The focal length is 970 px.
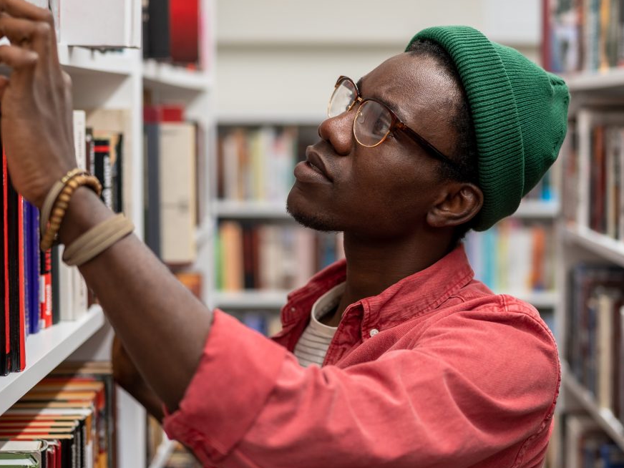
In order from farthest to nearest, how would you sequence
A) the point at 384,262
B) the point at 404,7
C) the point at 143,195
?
the point at 404,7 > the point at 143,195 > the point at 384,262

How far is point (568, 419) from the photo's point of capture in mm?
2784

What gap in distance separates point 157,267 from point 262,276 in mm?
2760

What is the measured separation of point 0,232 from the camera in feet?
3.29

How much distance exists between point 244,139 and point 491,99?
2423 mm

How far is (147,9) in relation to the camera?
1.82m

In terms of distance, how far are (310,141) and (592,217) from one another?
1.40 meters

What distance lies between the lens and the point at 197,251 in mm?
2527

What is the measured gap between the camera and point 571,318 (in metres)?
2.70

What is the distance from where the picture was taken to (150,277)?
0.89 metres

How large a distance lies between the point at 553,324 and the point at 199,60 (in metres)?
2.01

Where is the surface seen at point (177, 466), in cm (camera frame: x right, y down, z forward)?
(-34, 59, 245)

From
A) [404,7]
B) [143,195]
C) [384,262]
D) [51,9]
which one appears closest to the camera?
[51,9]

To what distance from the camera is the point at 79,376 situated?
5.01 ft

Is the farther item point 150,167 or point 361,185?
point 150,167

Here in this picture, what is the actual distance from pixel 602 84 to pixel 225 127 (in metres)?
1.71

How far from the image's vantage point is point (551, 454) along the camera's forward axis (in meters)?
3.54

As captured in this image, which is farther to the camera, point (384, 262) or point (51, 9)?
point (384, 262)

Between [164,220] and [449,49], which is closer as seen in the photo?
[449,49]

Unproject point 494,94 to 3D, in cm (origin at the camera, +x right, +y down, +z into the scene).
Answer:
(23, -18, 124)

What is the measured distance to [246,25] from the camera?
401 centimetres

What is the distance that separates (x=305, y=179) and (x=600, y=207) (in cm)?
138

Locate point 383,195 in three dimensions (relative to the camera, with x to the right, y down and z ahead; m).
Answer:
(0.09, -0.05, 1.28)
